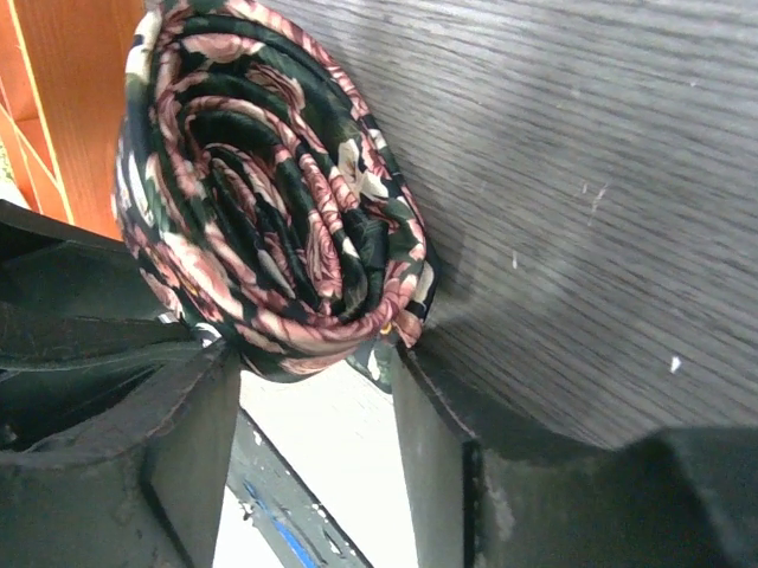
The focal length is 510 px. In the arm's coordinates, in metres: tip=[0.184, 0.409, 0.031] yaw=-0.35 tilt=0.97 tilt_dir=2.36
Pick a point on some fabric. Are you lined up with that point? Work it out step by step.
Fabric: at (267, 213)
Where the gripper would land if lowered straight down: (369, 327)
Error right in the picture ≈ -0.010 m
Error up in the picture ≈ 0.041 m
Picture right, in the arm's axes = (cos(yaw), sin(yaw)) = (cos(-0.35), sin(-0.35)) = (0.939, -0.343)
Picture up, in the arm's axes = (-sin(yaw), cos(yaw)) = (0.343, 0.939)
Move = error right × picture right + error up × picture up = -0.010 × (0.939, -0.343) + 0.041 × (0.343, 0.939) = (0.005, 0.042) m
Target = tip + move = (0.184, 0.409) + (0.005, 0.042) = (0.189, 0.451) m
Length of the move = √(0.005² + 0.042²) = 0.042 m
Lined up (within 0.02 m)? 0.042 ≥ 0.02, so no
